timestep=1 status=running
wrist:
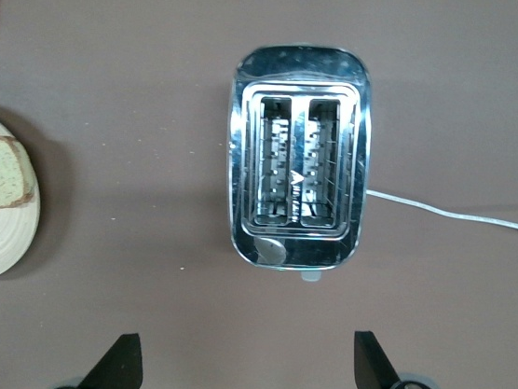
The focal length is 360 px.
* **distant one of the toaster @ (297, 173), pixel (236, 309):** pixel (236, 309)
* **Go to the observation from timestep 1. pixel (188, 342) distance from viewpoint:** 0.636 m
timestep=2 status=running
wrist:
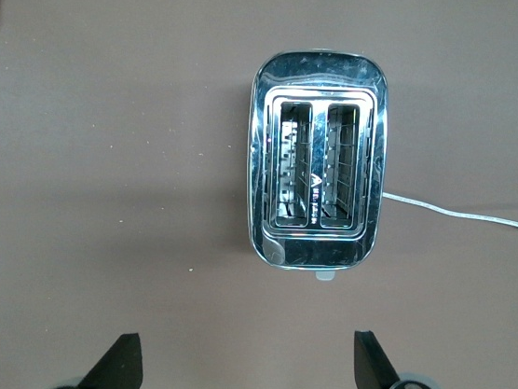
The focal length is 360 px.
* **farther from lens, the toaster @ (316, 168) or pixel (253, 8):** pixel (253, 8)
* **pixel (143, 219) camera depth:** 0.609 m
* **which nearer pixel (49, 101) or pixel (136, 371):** pixel (136, 371)
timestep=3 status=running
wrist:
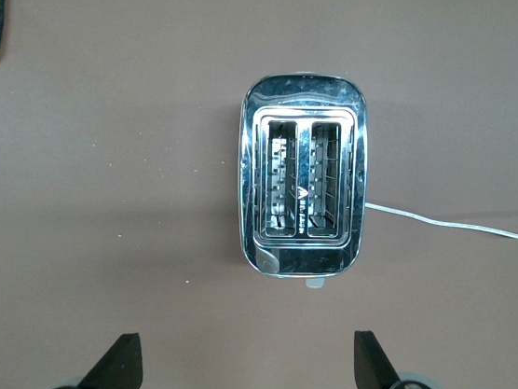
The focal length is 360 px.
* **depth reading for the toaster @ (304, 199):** 0.439 m
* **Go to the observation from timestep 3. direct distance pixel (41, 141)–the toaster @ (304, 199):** 0.468 m
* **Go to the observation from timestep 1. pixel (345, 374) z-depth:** 0.623 m
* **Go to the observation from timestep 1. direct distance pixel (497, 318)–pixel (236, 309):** 0.445 m
